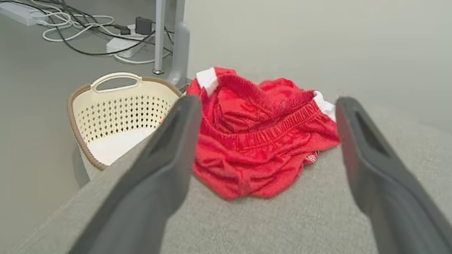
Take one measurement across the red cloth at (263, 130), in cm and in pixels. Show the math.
Actual size ≈ 12.0 cm
Edges: (259, 84), (270, 197)
Apparent size = sqrt((270 - 259)^2 + (197 - 84)^2) = 114 px
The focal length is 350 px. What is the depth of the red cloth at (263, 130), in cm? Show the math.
Distance from the camera = focal length * actual size / apparent size = 350 * 12.0 / 114 = 36.8 cm
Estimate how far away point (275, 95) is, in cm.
43.4
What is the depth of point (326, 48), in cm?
85.2
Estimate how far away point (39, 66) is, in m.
1.212
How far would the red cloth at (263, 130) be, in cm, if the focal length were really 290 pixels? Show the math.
Distance from the camera = focal length * actual size / apparent size = 290 * 12.0 / 114 = 30.5 cm
